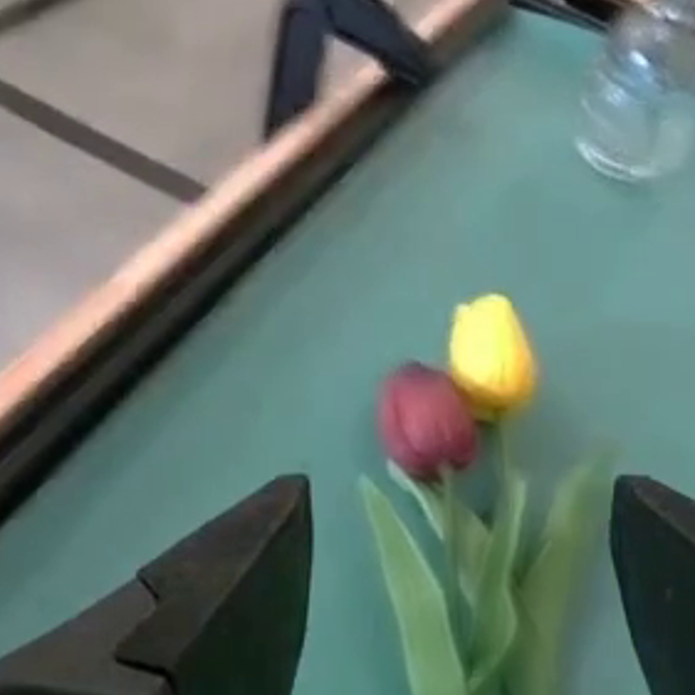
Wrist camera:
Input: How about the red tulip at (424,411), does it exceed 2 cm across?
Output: Yes
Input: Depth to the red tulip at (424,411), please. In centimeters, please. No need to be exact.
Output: 28 cm
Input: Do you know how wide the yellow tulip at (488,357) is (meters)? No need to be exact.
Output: 0.03 m
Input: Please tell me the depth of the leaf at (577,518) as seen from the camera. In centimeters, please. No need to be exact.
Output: 29 cm
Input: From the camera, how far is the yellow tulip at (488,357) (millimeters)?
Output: 305 mm
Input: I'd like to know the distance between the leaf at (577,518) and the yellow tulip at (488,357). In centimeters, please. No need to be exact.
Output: 7 cm
